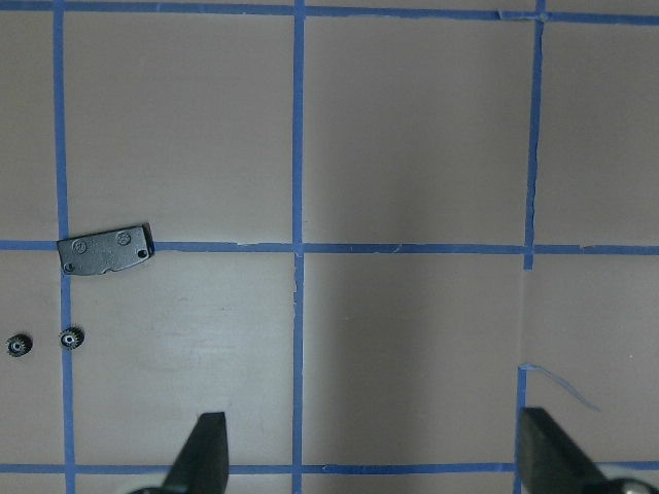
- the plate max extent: 0.092 m
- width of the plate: 0.040 m
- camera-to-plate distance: 0.481 m
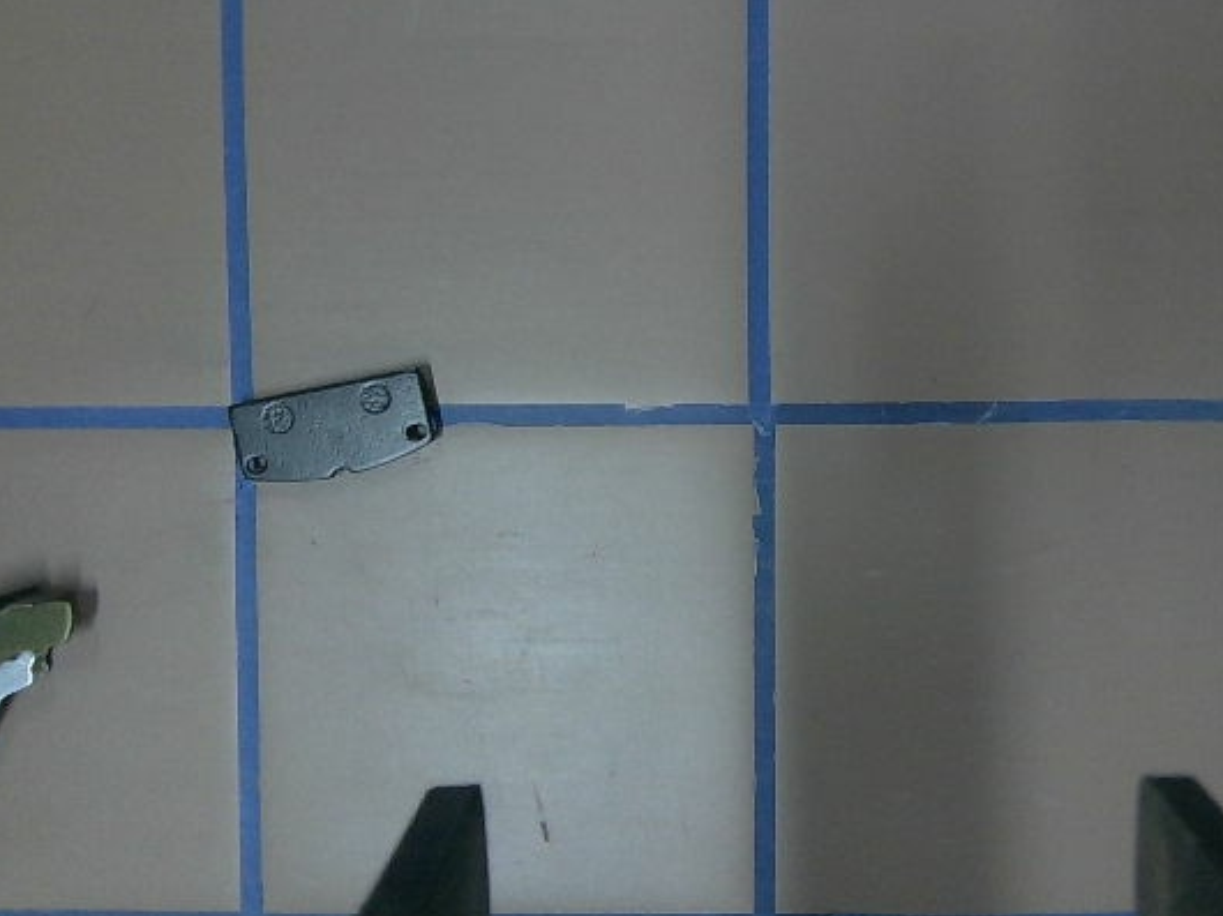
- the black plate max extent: 0.094 m
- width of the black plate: 0.040 m
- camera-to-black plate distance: 0.485 m
